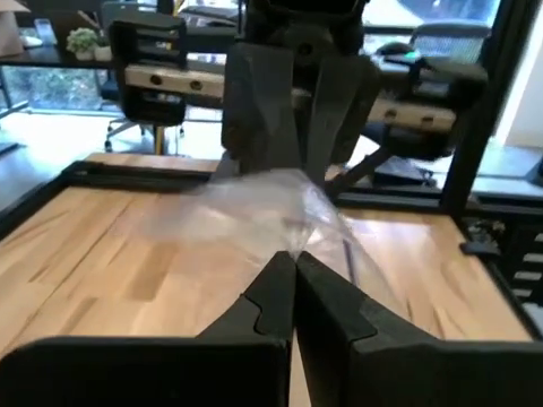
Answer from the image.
How far back from the lens is the spot at pixel [137, 321], in inches? Reply in plain English.
The camera is separated from the spot at pixel [137, 321] by 16.5 inches.
How far back from the lens is the spot at pixel [311, 93], in inches? Reply in plain English.
The camera is separated from the spot at pixel [311, 93] by 7.4 inches.
How far back from the lens is the spot at pixel [11, 233], in inches? Reply in plain English.
The camera is separated from the spot at pixel [11, 233] by 21.9 inches.
